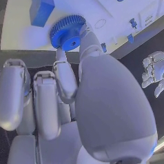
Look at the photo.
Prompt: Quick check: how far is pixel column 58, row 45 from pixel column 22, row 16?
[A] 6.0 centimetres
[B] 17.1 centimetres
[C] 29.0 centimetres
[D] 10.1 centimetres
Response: A

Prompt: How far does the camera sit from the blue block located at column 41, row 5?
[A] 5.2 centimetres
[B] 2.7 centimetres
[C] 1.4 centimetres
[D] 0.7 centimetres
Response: A

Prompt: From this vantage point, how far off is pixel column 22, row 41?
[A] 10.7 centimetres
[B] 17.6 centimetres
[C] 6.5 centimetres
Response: A

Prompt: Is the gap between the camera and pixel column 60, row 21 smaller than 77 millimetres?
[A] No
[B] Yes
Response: A

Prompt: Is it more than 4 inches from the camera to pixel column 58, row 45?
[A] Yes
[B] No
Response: A

